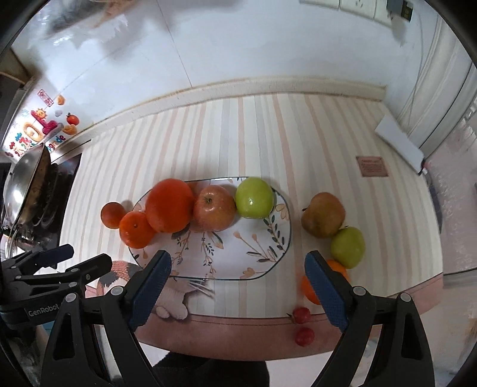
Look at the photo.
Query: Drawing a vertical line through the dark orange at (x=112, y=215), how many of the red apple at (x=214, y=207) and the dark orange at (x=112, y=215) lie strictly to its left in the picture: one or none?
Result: none
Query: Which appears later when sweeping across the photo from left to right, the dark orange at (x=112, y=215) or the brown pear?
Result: the brown pear
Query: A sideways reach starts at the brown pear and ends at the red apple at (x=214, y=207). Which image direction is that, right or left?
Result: left
